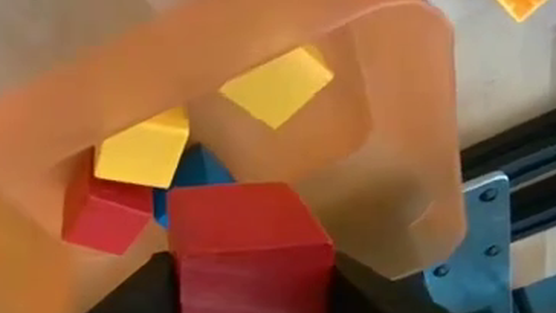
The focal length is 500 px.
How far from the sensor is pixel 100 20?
0.581 ft

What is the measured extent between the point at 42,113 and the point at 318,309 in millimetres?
119

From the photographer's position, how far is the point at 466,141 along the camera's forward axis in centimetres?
27.2

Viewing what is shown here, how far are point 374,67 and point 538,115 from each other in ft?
0.353

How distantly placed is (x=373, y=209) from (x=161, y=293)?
0.634 feet

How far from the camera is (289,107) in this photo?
18.7 centimetres

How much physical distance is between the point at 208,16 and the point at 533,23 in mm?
144

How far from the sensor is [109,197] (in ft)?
0.622

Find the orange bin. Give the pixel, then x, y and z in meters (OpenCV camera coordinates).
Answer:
[126, 69], at (-0.052, -0.030, 0.166)

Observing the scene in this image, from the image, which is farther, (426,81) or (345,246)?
(345,246)

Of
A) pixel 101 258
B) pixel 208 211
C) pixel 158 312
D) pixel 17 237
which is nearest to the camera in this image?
pixel 158 312

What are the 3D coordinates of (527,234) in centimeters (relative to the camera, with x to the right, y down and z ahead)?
(14.8, 4.8, 31.7)

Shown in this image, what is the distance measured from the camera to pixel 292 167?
0.247 metres

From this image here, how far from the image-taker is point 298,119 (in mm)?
230

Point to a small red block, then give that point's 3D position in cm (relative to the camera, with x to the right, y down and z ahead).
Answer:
(246, 248), at (-0.6, 1.7, 9.2)

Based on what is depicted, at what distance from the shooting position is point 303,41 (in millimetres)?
134

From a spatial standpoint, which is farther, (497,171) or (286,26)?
(497,171)

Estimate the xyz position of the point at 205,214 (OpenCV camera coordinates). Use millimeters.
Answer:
(-16, 12, 104)

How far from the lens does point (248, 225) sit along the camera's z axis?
10.0 cm
